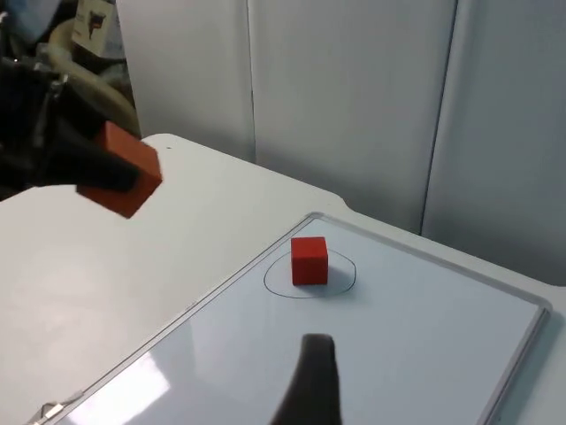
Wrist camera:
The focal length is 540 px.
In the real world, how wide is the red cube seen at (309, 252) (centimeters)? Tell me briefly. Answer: My estimate is 4.8 cm.
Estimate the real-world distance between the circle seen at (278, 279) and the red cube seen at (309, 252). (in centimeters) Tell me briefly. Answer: About 7.1 cm, straight-line.
